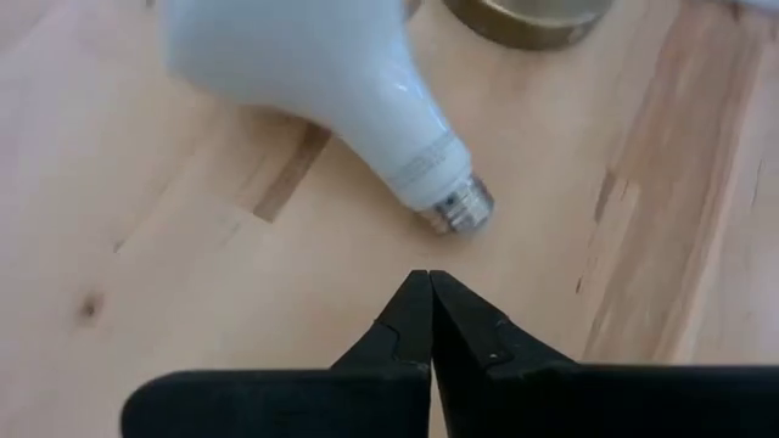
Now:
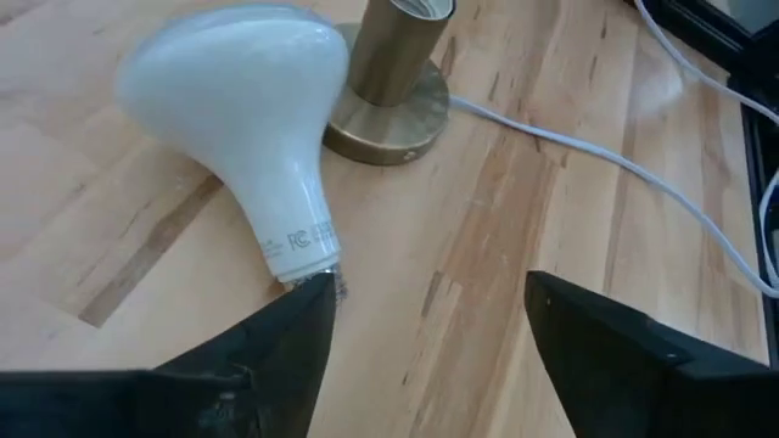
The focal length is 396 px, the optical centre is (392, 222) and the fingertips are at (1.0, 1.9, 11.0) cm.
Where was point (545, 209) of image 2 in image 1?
[747, 94]
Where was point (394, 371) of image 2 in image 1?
[567, 281]
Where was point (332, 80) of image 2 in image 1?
out of view
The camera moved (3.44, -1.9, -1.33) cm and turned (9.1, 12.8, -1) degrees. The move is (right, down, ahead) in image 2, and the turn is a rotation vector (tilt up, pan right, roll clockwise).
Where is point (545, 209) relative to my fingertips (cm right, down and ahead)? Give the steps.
Same point in image 1: (747, 94)
Lens distortion: small
With the camera's turn undone = (747, 94) rotated by (-9.1, -12.8, 1) degrees = (605, 178)
Disparity in x = 605 - 545 = 60 px
Pixels from centre = 605 - 392 = 213 px
Depth = (focal length * move right - pixels from centre * move ahead) / disparity = (396 * 3.44 - 213 * (-1.33)) / 60 = (1362.24 - (-283.29)) / 60 = 1645.53 / 60 = 27.4 cm
Right of the camera = (x - centre x) * depth / focal length = (545 - 392) * 27.4 / 396 = 10.6 cm
Down from the camera = (y - centre y) * depth / focal length = (209 - 222) * 27.4 / 396 = -0.9 cm
From the fingertips = (right, down, depth) - fingertips = (10.6, -0.9, 27.4) - (1.0, 1.9, 11.0) = (9.6, -2.8, 16.4) cm
If I closed now, would that point be between the fingertips? no
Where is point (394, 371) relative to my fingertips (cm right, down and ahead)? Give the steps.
Same point in image 1: (567, 281)
Lens distortion: small
With the camera's turn undone = (567, 281) rotated by (-9.1, -12.8, 1) degrees = (472, 343)
Disparity in x = 472 - 394 = 78 px
Pixels from centre = 472 - 392 = 80 px
Depth = (focal length * move right - pixels from centre * move ahead) / disparity = (396 * 3.44 - 80 * (-1.33)) / 78 = (1362.24 - (-106.4)) / 78 = 1468.64 / 78 = 18.8 cm
Right of the camera = (x - centre x) * depth / focal length = (394 - 392) * 18.8 / 396 = 0.1 cm
Down from the camera = (y - centre y) * depth / focal length = (371 - 222) * 18.8 / 396 = 7.1 cm
From the fingertips = (right, down, depth) - fingertips = (0.1, 7.1, 18.8) - (1.0, 1.9, 11.0) = (-0.9, 5.2, 7.8) cm
If I closed now, would that point be between the fingertips? no
